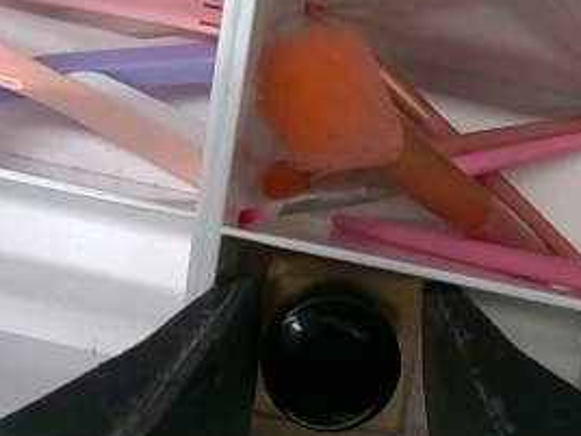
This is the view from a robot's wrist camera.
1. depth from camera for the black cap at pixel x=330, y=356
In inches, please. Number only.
5.2
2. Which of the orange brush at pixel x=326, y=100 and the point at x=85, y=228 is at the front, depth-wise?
orange brush at pixel x=326, y=100
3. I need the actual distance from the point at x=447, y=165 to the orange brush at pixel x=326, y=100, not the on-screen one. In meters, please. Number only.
0.041
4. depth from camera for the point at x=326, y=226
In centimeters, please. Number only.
15.2
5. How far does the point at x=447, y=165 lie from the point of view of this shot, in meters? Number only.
0.163
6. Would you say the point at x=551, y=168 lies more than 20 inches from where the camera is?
No.
